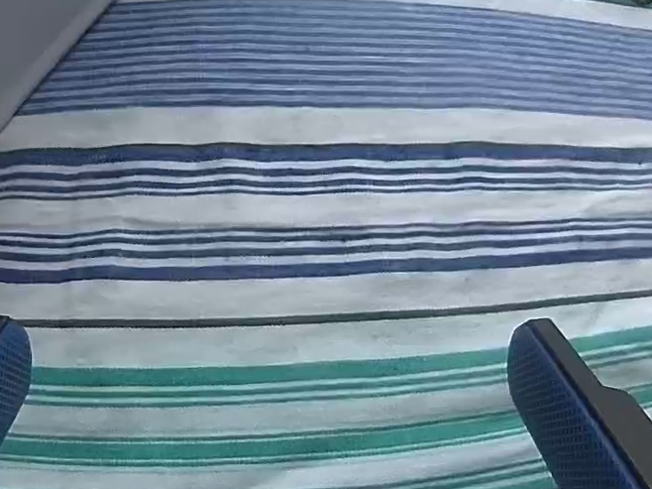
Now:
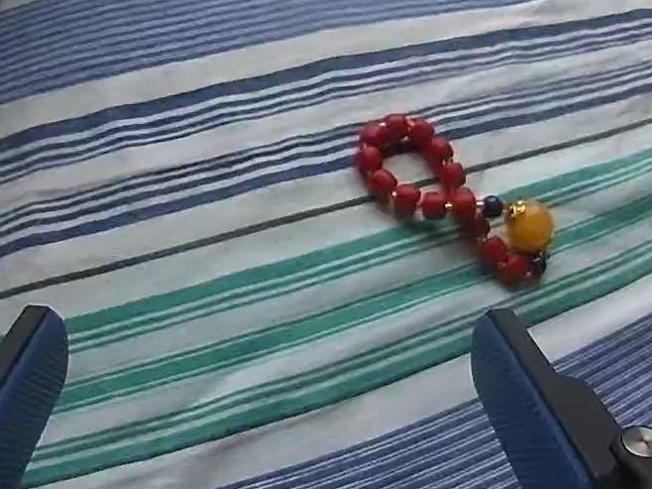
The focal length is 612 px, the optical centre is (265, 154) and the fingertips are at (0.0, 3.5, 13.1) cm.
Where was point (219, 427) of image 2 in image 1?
out of view
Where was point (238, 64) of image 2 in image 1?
[375, 126]
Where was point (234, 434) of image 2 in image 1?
out of view
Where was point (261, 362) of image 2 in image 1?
[327, 464]
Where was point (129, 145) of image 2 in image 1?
[239, 190]
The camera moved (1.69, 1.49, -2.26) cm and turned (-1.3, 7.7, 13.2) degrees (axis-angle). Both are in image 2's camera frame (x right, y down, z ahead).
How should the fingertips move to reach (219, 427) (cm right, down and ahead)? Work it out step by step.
Same point in image 1: out of view, so can't triangulate
Estimated depth ≈ 17.0 cm
Right of the camera ≈ -1.4 cm
Down from the camera ≈ 8.2 cm
Offset = (right, down, depth) - fingertips = (-1.4, 8.2, 17.0) - (0.0, 3.5, 13.1) = (-1.4, 4.7, 3.9) cm
Between the fingers? no
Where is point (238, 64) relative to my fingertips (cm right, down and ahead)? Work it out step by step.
Same point in image 1: (375, 126)
Lens distortion: small
Without the rotation = (375, 126) rotated by (1.3, -7.7, -13.2) degrees = (282, 98)
Shift in x = 282 - 238 = 44 px
Pixels from centre = 282 - 265 = 17 px
Depth = (focal length × move right - pixels from centre × move ahead) / shift = (612 × 1.69 - 17 × (-2.26)) / 44 = (1034.28 - (-38.42)) / 44 = 1072.7 / 44 = 24.4 cm
Right of the camera = (x - centre x) × depth / focal length = (238 - 265) × 24.4 / 612 = -1.1 cm
Down from the camera = (y - centre y) × depth / focal length = (64 - 154) × 24.4 / 612 = -3.6 cm
Offset = (right, down, depth) - fingertips = (-1.1, -3.6, 24.4) - (0.0, 3.5, 13.1) = (-1.1, -7.1, 11.3) cm
Between the fingers? no
